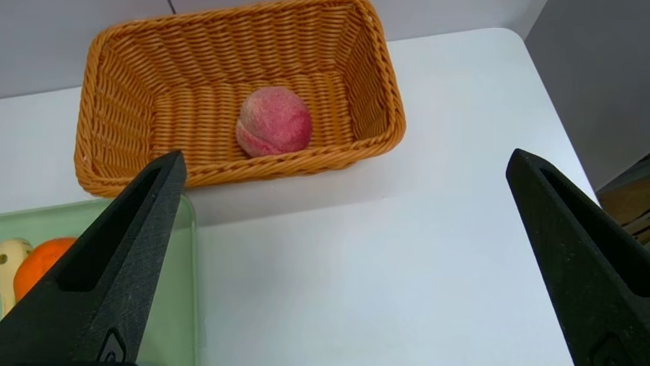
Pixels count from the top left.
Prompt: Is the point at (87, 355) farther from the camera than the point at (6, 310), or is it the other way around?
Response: The point at (6, 310).

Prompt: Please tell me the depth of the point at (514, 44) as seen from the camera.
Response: About 526 mm.

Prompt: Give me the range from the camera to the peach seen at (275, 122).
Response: About 383 mm.

